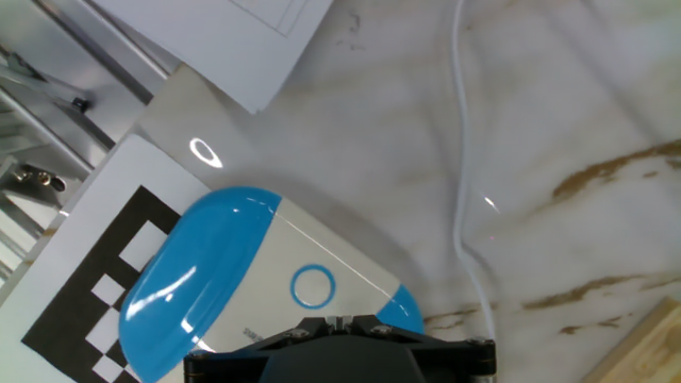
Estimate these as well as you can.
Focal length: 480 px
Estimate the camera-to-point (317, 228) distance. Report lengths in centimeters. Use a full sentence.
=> The camera sees point (317, 228) at a depth of 29.2cm.
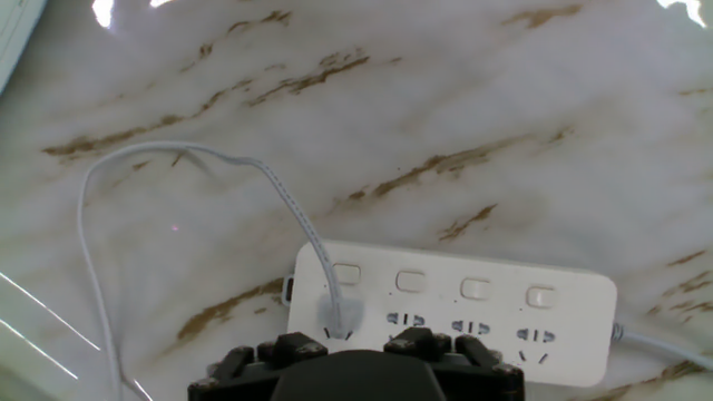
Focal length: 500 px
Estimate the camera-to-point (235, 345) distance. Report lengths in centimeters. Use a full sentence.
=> The camera sees point (235, 345) at a depth of 35.2cm.
